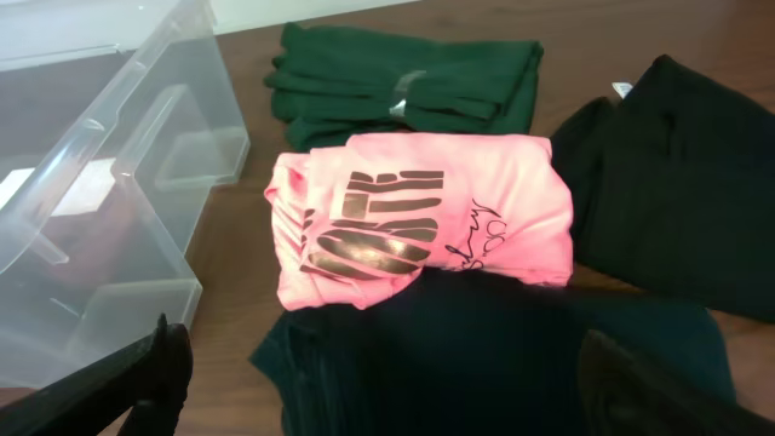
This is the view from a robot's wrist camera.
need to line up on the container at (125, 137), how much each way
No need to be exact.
5in left, then 1in up
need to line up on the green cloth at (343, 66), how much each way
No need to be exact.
2in left, then 2in up
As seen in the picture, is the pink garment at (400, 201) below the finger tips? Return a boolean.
False
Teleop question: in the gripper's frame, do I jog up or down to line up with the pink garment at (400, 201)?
Down
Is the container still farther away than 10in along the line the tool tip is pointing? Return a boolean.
False
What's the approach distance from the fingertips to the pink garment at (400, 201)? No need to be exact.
Around 6in
